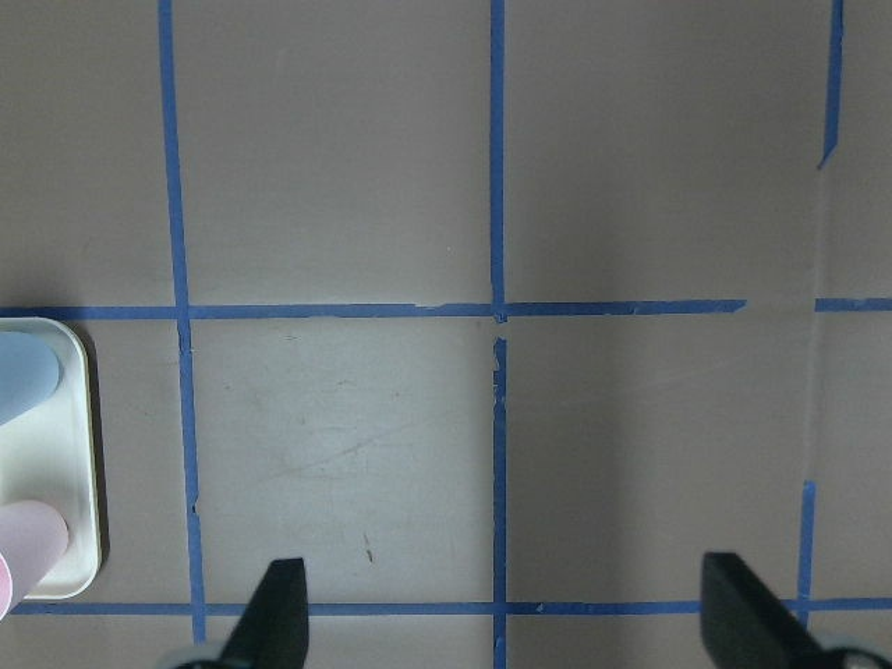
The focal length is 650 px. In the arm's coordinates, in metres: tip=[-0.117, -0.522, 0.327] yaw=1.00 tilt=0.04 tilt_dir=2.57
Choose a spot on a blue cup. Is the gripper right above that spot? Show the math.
Blue cup: at (21, 378)
Spot straight below the gripper: (470, 382)
Offset right in the image ≈ -0.308 m
Offset up in the image ≈ 0.016 m
Image right, in the arm's axes = (cos(yaw), sin(yaw)) = (cos(1.00), sin(1.00)) = (0.540, 0.841)
Image up, in the arm's axes = (-sin(yaw), cos(yaw)) = (-0.841, 0.540)
Move = offset right × image right + offset up × image up = -0.308 × (0.540, 0.841) + 0.016 × (-0.841, 0.540) = (-0.180, -0.250) m
New position = tip + move = (-0.117, -0.522) + (-0.180, -0.250) = (-0.297, -0.772) m
Length of the move = √((-0.180)² + (-0.250)²) = 0.308 m
Lined up (within 0.02 m)? 0.308 ≥ 0.02, so no
